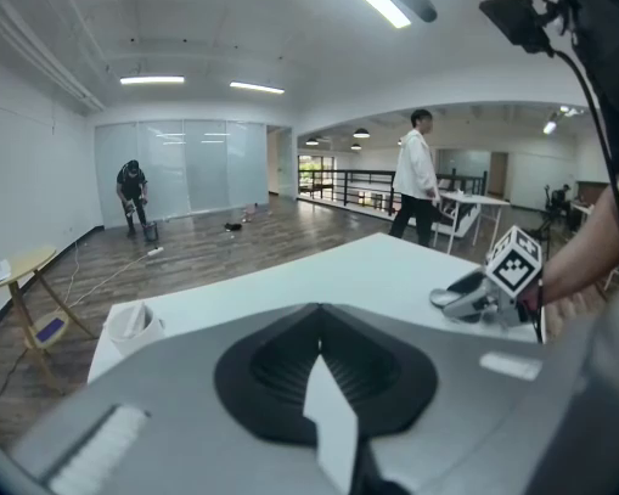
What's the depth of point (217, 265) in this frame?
It's roughly 185 cm from the lens.
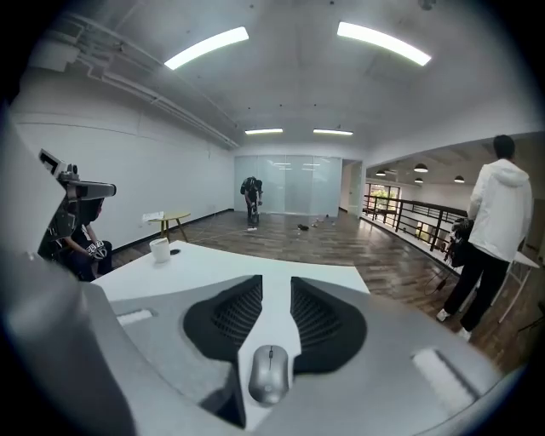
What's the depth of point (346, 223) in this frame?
It's roughly 360 cm from the lens.
